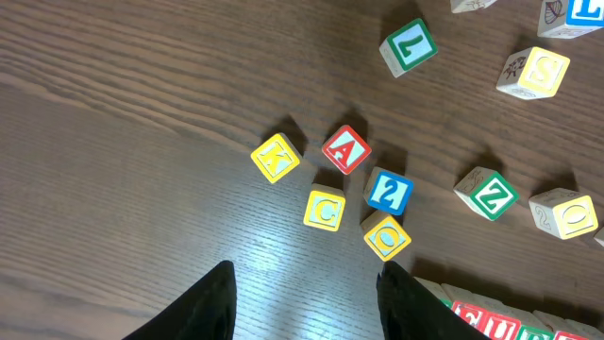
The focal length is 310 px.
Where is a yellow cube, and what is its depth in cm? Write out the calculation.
Location: (276, 157)
Endpoints: (259, 169), (292, 145)
Size in pixels = √((292 - 259)² + (169 - 145)²) = 41 px
Real size ≈ 3.3 cm
Depth = focal length × real size / size in pixels = 310 × 3.3 / 41 = 25.0 cm
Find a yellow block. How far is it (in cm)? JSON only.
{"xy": [576, 217], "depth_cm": 24.3}
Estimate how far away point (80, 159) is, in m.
0.287
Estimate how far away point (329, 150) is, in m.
0.245
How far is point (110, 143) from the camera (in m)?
0.283
